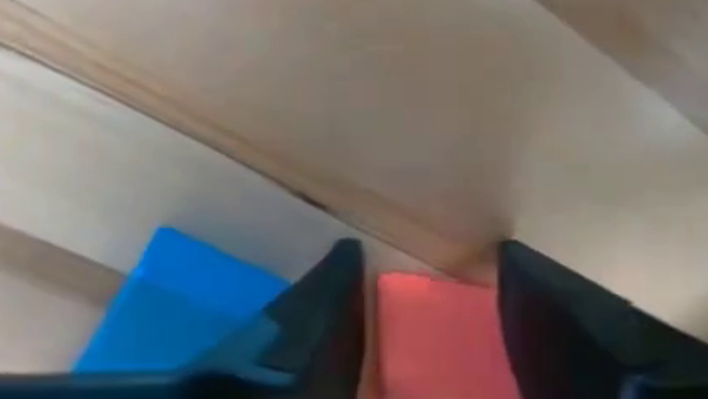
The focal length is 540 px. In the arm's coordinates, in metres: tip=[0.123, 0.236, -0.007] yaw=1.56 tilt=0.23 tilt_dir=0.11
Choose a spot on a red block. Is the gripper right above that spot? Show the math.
Red block: at (436, 343)
Spot straight below the gripper: (438, 250)
Offset right in the image ≈ -0.001 m
Offset up in the image ≈ -0.011 m
Image right, in the arm's axes = (cos(yaw), sin(yaw)) = (cos(1.56), sin(1.56)) = (0.011, 1.000)
Image up, in the arm's axes = (-sin(yaw), cos(yaw)) = (-1.000, 0.011)
Move = offset right · image right + offset up · image up = -0.001 · (0.011, 1.000) + (-0.011) · (-1.000, 0.011) = (0.011, -0.001) m
Goal = tip + move = (0.123, 0.236) + (0.011, -0.001) = (0.134, 0.235) m
Distance to move = √(0.011² + (-0.001)²) = 0.011 m
Lined up (within 0.02 m)? 0.011 < 0.02, so yes
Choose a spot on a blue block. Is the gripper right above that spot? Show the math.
Blue block: at (170, 308)
Spot straight below the gripper: (438, 250)
Offset right in the image ≈ -0.052 m
Offset up in the image ≈ -0.003 m
Image right, in the arm's axes = (cos(yaw), sin(yaw)) = (cos(1.56), sin(1.56)) = (0.011, 1.000)
Image up, in the arm's axes = (-sin(yaw), cos(yaw)) = (-1.000, 0.011)
Move = offset right · image right + offset up · image up = -0.052 · (0.011, 1.000) + (-0.003) · (-1.000, 0.011) = (0.002, -0.052) m
Goal = tip + move = (0.123, 0.236) + (0.002, -0.052) = (0.125, 0.184) m
Distance to move = √(0.002² + (-0.052)²) = 0.052 m
Lined up (within 0.02 m)? 0.052 ≥ 0.02, so no
